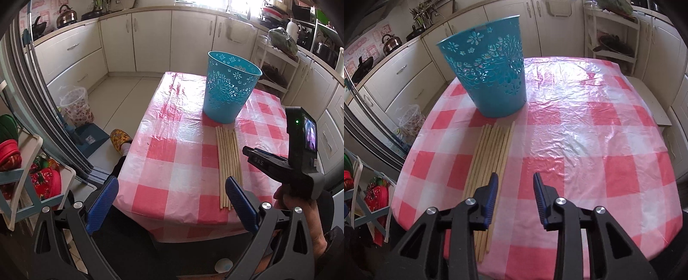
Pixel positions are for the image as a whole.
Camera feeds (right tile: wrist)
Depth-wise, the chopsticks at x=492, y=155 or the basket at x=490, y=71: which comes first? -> the basket
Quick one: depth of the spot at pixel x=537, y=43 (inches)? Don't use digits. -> thirty-three inches
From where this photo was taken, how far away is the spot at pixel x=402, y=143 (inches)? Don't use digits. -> twenty-three inches
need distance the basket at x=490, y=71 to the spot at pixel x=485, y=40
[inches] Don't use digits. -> two inches
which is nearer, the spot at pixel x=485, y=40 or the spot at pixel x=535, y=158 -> the spot at pixel x=485, y=40
